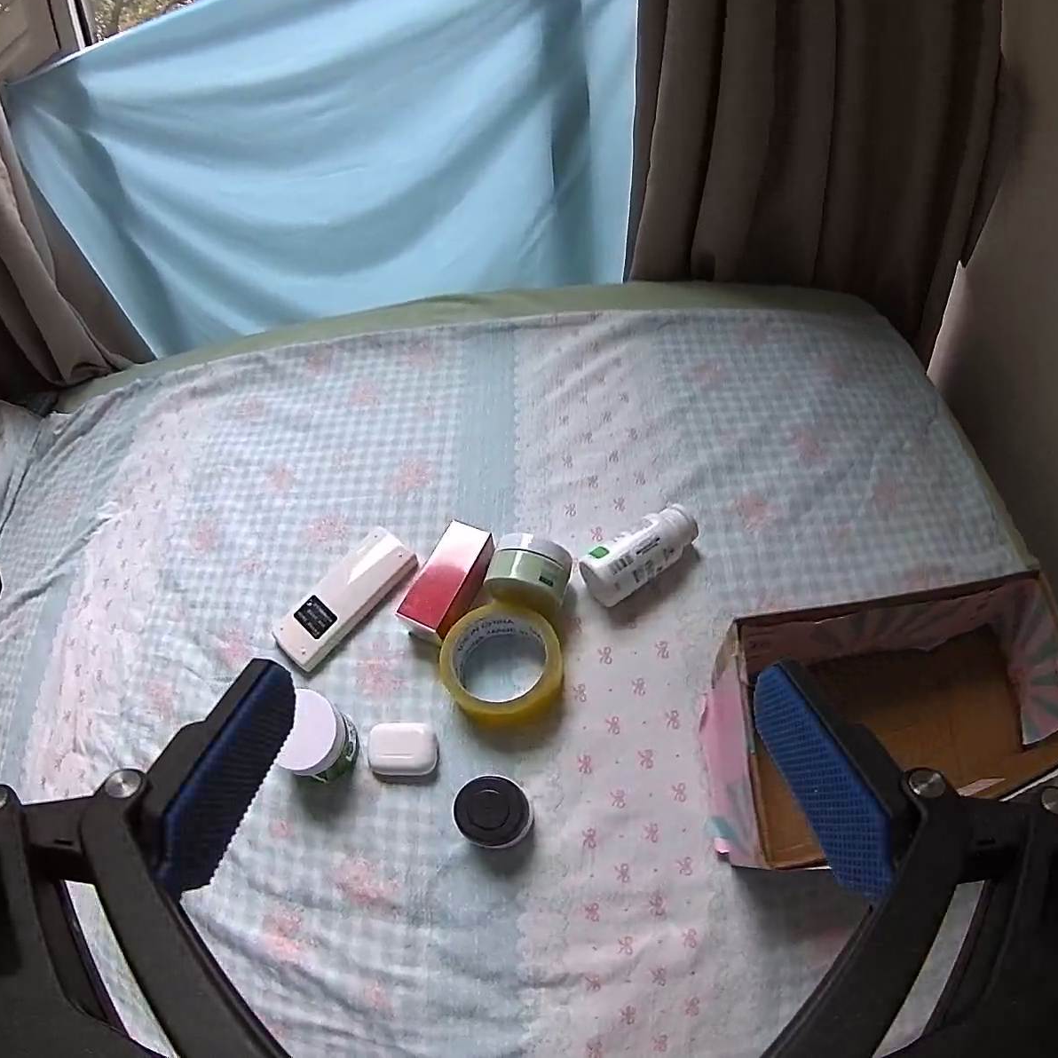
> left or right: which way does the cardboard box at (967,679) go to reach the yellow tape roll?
left
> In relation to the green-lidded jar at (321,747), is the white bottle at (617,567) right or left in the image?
right
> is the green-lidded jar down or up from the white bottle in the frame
down
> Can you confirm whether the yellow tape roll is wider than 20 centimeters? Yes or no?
no
